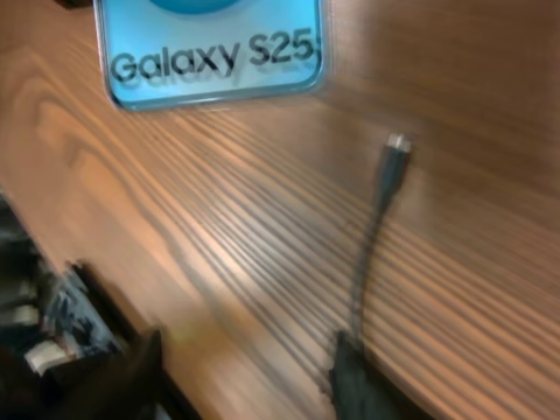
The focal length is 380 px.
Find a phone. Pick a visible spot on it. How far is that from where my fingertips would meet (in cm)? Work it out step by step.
Where the fingertips would meet: pixel (247, 348), depth ≈ 9.5 cm
Phone: pixel (190, 51), depth ≈ 11.2 cm
Forward = object depth - fingertip depth = 11.2 - 9.5 = 1.7 cm
Right of the fingertips ≈ -1.7 cm
Down from the fingertips ≈ -8.1 cm
Straight-line distance = sqrt(forward^2 + right^2 + down^2) = sqrt(1.7^2 + (-1.7)^2 + (-8.1)^2) = 8.4 cm
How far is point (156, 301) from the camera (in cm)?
35.2
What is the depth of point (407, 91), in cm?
20.3
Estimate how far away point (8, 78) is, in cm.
57.9
